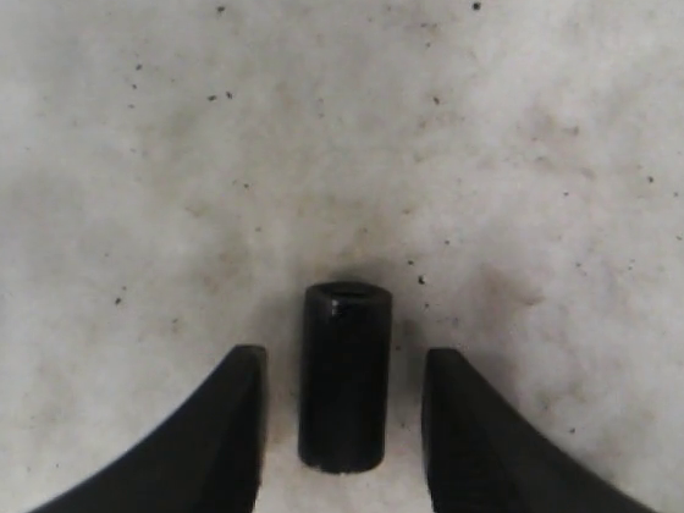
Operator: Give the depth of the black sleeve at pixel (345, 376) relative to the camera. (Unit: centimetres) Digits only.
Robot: 12
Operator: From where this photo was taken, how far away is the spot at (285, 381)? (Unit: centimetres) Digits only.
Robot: 14
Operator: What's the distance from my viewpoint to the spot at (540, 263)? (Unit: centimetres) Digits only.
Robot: 13
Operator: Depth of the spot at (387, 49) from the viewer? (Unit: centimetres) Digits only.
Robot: 13
